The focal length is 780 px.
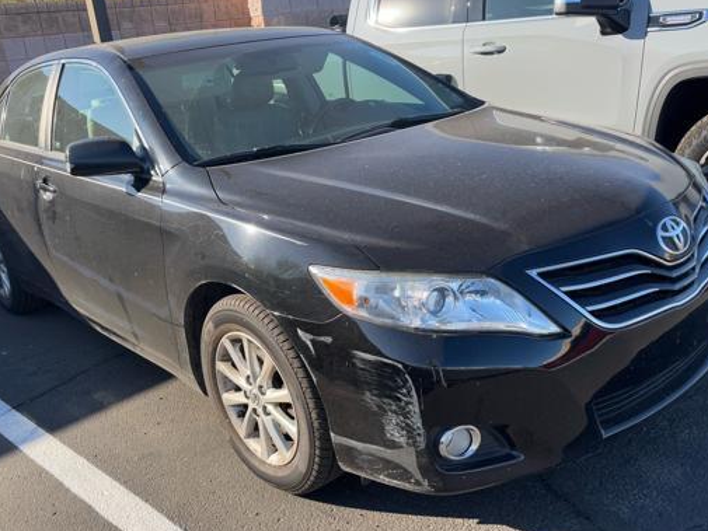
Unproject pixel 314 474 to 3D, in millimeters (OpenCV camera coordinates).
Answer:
(-133, 710, 2627)

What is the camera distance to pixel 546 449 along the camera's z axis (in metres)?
2.31

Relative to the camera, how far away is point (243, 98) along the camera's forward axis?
137 inches

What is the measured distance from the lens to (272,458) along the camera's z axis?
111 inches

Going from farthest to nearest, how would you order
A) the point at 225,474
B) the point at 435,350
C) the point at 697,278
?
the point at 225,474
the point at 697,278
the point at 435,350

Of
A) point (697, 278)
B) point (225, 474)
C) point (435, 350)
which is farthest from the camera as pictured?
point (225, 474)

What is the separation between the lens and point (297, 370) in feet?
8.12

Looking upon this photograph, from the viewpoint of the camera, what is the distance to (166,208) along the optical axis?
296cm

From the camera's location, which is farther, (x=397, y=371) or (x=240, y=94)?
(x=240, y=94)

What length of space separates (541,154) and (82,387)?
8.34 feet

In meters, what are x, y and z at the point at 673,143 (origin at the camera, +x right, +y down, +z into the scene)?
(1.97, -0.75, 4.82)

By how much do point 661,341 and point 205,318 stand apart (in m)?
1.59

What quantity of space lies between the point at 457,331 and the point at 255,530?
1110mm

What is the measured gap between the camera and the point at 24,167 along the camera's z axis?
160 inches

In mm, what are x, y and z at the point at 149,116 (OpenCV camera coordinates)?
(-839, -609, 3187)

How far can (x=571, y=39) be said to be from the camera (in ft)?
15.7

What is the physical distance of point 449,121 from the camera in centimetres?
352

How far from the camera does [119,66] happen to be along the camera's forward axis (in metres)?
3.47

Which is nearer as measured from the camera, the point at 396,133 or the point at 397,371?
the point at 397,371

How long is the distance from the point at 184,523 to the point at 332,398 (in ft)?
2.78

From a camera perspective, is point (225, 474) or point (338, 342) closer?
point (338, 342)

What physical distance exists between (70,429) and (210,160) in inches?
58.0

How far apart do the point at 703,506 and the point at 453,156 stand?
4.91 feet
